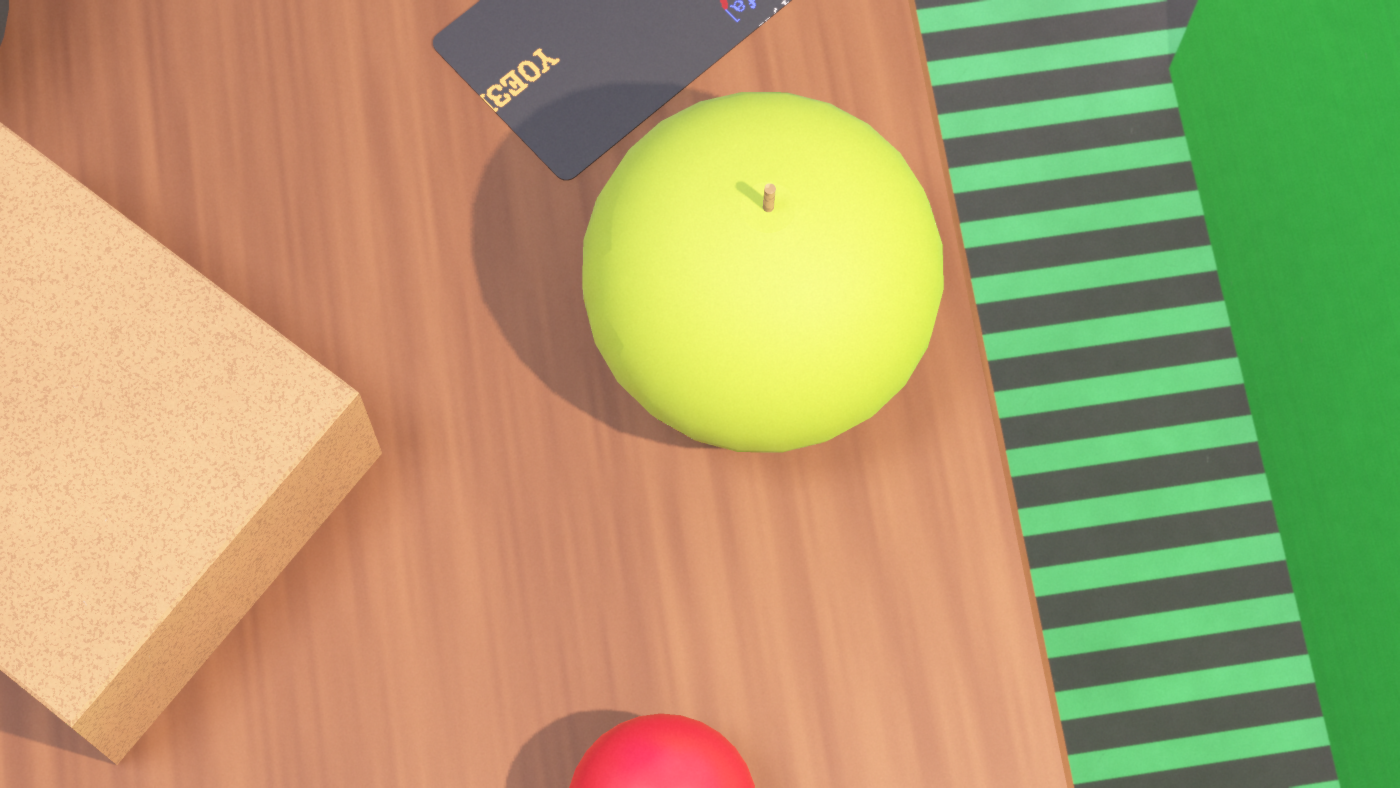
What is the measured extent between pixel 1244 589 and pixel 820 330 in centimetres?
87.8

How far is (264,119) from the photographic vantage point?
626 millimetres

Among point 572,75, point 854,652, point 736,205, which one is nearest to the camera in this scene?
point 736,205

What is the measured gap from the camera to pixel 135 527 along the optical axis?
1.777ft

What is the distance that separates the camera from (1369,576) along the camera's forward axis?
4.016 feet

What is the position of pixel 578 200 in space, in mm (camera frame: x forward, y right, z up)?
(619, -31, 49)

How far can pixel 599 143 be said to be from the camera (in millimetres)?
624

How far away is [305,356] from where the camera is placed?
0.555m

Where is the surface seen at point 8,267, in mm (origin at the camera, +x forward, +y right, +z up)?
(561, -159, 29)

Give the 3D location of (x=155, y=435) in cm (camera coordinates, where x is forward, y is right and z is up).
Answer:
(54.9, -12.2, -0.9)

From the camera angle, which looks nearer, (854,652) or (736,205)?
(736,205)

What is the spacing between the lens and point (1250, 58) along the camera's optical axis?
4.261 ft

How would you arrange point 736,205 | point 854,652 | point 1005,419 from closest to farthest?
1. point 736,205
2. point 854,652
3. point 1005,419

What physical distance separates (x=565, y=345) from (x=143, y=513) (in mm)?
117

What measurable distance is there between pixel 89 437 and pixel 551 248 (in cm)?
12.9

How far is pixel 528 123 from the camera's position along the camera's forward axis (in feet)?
2.051

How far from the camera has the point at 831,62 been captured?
0.633m

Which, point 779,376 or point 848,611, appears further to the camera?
point 848,611

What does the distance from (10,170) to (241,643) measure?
123 millimetres

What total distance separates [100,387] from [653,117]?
160mm

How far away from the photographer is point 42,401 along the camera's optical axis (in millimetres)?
551

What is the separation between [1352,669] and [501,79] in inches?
30.93
